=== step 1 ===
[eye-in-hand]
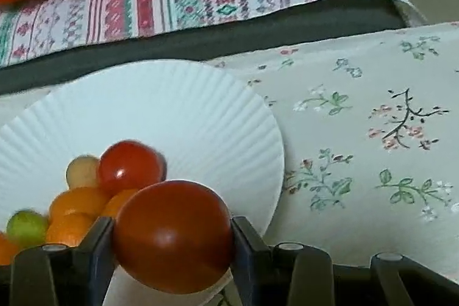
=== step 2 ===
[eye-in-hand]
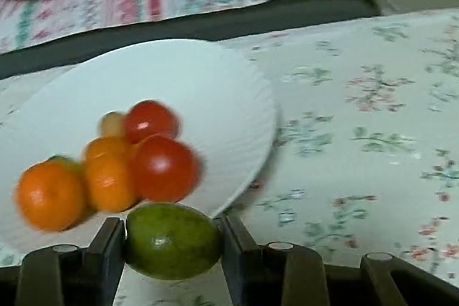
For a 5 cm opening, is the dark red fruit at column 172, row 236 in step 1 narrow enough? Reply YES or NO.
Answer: YES.
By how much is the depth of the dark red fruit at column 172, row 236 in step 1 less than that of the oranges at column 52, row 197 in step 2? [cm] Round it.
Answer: 13
